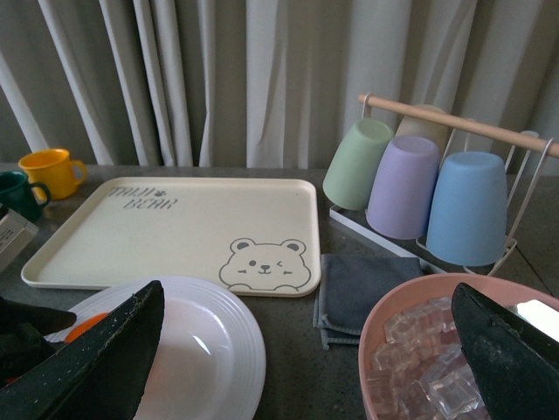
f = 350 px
depth at the surface at (354, 356) ... 33.8 centimetres
camera-to-surface at (54, 96) distance ... 67.0 centimetres
larger camera distance the surface at (511, 262) or the surface at (403, 379) ... The surface at (511, 262)
farther from viewpoint the surface at (378, 267) vs the surface at (142, 195) ... The surface at (142, 195)
distance the surface at (142, 195) to the surface at (54, 96) ... 28.4 centimetres
the surface at (354, 356) distance from the surface at (511, 262) ... 27.4 centimetres
distance between the surface at (378, 267) and the surface at (403, 379) ... 17.8 centimetres
